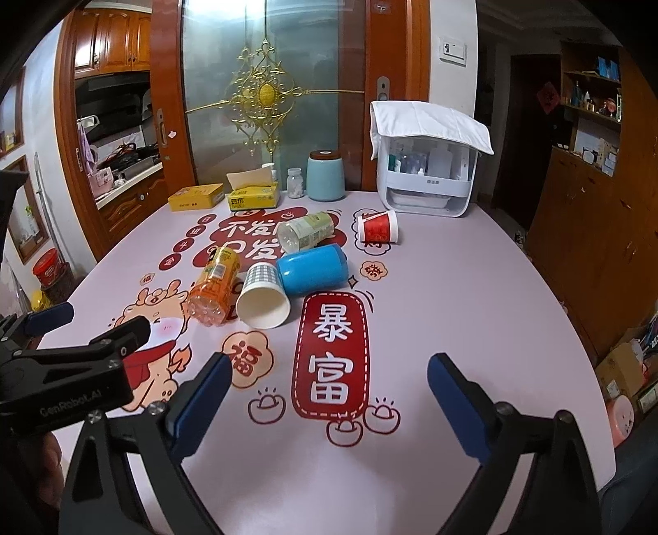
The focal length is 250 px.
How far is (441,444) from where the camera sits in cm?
21.8

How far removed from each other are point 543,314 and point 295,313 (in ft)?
1.526

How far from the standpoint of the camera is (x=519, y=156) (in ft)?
6.484

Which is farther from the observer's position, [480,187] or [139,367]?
[480,187]

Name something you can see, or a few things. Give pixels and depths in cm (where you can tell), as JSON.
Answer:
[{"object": "red paper cup", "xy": [378, 227], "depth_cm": 48.2}, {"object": "orange bottle", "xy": [214, 286], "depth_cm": 33.2}, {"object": "checked paper cup", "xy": [263, 296], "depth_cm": 32.6}, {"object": "blue plastic cup", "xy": [315, 267], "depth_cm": 37.4}, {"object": "clear green-labelled bottle", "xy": [306, 230]}]

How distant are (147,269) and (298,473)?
0.510m

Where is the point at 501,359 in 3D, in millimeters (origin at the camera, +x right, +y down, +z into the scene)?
(252, 112, 294)

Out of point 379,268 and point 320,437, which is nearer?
point 320,437

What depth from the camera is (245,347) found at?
0.322 meters

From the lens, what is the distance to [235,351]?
0.316 meters

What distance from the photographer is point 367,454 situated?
0.711ft

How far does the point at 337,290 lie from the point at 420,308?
137 mm

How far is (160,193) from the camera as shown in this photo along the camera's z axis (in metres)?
1.527

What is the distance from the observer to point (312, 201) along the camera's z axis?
2.277ft

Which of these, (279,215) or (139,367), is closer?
(139,367)

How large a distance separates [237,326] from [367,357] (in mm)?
191

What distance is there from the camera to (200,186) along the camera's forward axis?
0.727 meters

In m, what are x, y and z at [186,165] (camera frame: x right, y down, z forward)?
(-0.519, -0.425, 0.728)
